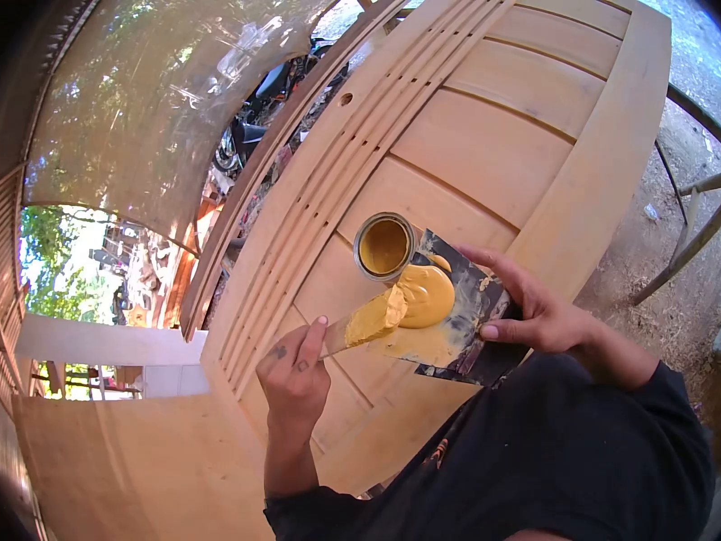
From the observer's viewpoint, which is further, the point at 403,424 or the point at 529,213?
the point at 403,424

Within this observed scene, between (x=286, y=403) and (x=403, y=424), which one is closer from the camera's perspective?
(x=286, y=403)

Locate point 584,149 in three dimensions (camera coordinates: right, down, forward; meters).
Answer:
(0.383, -0.217, 0.330)

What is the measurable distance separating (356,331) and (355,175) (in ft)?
1.586

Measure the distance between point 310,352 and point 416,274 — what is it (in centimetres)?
11.9

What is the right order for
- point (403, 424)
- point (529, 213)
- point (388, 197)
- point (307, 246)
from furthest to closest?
point (307, 246) > point (388, 197) > point (403, 424) > point (529, 213)

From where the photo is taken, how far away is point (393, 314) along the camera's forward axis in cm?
20.3

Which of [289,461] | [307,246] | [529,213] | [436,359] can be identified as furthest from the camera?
[307,246]

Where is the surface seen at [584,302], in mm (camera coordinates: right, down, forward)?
(1009, 133, 946)

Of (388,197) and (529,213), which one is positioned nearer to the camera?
(529,213)

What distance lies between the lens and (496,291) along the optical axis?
0.222 m

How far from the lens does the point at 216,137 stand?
2.038 m

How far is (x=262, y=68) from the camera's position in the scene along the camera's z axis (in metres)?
1.867

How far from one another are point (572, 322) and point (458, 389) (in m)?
0.283

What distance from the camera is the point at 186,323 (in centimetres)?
112.2

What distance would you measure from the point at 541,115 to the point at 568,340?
17.68 inches

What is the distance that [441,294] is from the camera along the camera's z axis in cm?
21.9

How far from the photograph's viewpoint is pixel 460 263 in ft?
0.717

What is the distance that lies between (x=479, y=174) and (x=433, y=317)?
36.5cm

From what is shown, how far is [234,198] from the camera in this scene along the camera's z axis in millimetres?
997

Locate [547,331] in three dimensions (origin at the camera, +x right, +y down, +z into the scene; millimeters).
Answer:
(154, 49, 186)

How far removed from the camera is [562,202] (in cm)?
35.3

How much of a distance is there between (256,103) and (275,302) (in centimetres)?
330.6
